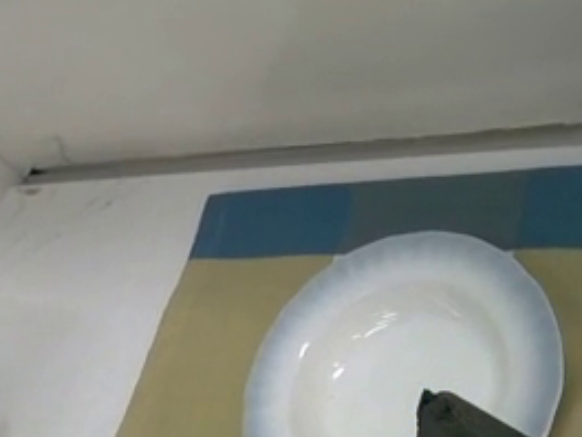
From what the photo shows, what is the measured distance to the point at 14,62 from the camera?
80.9cm

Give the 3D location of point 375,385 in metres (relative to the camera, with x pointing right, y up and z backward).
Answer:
(0.054, -0.108, -0.564)

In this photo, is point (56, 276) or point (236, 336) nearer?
point (236, 336)

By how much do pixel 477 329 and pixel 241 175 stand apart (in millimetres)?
301

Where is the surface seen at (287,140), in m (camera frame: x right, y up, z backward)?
(-0.004, 0.067, -0.771)

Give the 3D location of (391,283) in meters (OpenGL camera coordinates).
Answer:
(0.065, -0.043, -0.582)

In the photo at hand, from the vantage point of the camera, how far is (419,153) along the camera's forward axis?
68.5 centimetres

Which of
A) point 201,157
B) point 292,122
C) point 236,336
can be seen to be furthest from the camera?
point 201,157

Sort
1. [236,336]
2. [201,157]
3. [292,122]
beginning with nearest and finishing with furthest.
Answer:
[236,336], [292,122], [201,157]

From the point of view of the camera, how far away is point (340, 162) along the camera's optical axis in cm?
72.4

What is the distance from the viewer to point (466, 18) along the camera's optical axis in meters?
0.585

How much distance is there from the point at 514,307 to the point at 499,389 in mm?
48

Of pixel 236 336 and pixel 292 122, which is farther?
pixel 292 122

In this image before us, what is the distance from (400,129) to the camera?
2.319ft

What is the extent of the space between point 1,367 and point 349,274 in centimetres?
39.9

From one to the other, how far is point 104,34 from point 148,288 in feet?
0.713

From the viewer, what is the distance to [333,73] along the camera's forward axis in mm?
674

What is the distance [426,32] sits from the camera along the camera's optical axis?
607 millimetres

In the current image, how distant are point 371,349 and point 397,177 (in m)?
0.153

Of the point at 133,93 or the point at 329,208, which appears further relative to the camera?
the point at 133,93

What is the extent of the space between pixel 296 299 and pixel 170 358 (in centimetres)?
14.2

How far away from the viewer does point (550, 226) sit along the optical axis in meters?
0.575

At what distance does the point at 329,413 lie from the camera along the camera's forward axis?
0.567m
